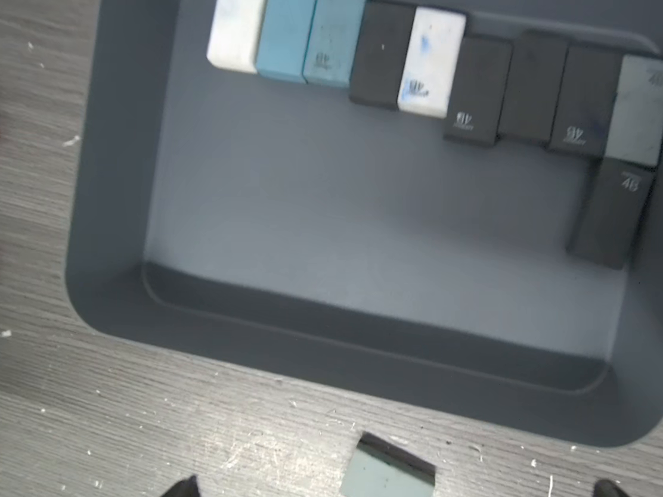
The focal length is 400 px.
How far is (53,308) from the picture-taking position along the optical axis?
0.268 m

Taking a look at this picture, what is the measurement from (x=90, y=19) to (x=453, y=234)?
235 mm

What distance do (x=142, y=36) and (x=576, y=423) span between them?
0.901 ft

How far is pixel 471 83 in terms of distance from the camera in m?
0.185

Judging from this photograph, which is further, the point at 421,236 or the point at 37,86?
the point at 37,86

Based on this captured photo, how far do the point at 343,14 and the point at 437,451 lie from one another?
0.694ft

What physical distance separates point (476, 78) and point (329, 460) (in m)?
0.198

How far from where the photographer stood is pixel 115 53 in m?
0.219

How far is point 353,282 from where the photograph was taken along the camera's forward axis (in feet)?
0.696

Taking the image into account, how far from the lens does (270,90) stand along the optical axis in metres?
0.229

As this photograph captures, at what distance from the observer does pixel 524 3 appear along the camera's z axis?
0.177 m

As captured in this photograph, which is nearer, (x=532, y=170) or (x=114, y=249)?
(x=532, y=170)

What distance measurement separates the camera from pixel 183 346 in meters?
0.213

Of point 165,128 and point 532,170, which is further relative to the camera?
point 165,128

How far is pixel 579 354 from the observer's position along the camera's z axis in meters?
0.177

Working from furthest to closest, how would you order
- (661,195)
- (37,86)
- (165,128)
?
(37,86), (165,128), (661,195)

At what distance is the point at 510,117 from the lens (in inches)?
7.04

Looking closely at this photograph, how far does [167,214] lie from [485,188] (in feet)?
0.574

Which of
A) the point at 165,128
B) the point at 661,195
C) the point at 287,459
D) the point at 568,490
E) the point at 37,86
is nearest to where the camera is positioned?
the point at 661,195

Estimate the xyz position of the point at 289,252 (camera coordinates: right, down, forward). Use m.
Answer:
(-0.020, 0.003, 0.224)

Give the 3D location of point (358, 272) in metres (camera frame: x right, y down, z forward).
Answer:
(0.015, 0.012, 0.211)

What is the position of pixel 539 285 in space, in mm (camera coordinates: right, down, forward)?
(103, 17, 183)

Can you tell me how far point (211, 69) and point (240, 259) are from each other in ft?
0.322
